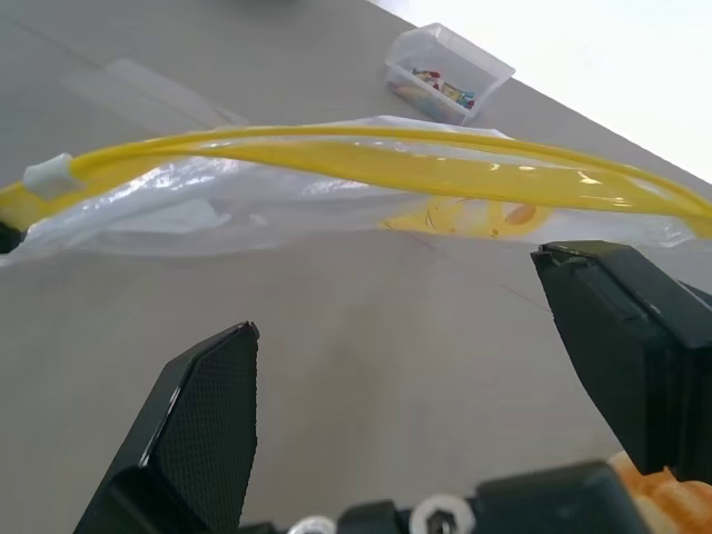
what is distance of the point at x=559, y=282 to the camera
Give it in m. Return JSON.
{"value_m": 0.085}
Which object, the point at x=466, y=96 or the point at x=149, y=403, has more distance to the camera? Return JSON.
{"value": "point at x=466, y=96"}
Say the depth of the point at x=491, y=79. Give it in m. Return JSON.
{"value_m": 0.471}
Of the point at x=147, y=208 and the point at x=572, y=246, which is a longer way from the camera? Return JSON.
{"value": "point at x=147, y=208"}
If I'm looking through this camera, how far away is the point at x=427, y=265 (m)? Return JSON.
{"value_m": 0.307}
